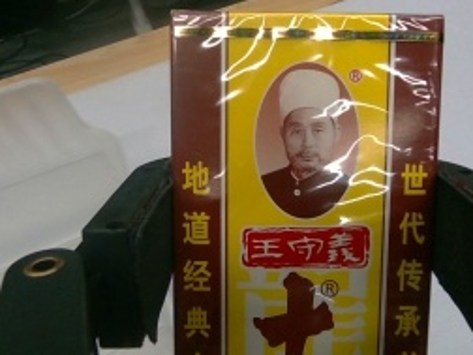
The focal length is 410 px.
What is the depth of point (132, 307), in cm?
6.7
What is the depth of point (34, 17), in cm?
134.5
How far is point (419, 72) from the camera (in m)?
0.08
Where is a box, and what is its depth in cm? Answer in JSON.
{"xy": [306, 89], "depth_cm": 8.4}
